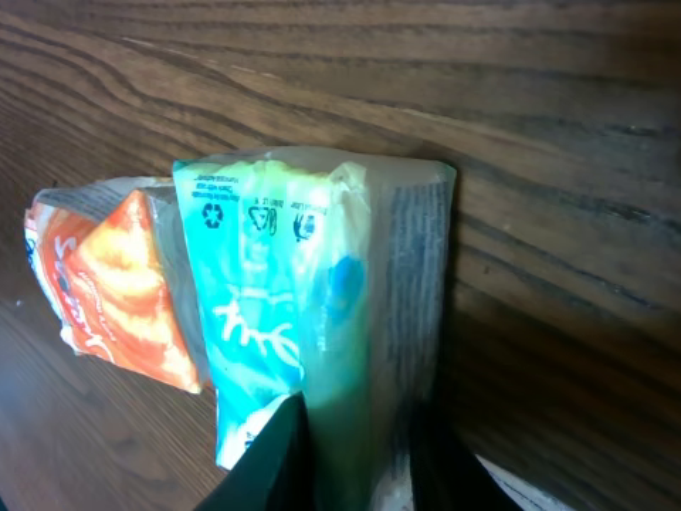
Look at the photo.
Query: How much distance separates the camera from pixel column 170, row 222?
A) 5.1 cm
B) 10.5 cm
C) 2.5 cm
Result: B)
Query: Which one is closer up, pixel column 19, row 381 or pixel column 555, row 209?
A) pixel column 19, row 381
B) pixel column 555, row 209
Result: B)
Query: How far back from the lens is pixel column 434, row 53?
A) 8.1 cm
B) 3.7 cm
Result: A)
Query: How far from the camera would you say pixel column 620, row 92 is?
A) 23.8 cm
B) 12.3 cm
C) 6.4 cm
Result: C)
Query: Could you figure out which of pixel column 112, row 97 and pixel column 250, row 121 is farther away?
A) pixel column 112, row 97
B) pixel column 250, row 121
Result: A)
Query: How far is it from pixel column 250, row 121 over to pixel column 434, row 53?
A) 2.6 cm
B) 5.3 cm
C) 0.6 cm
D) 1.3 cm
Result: B)
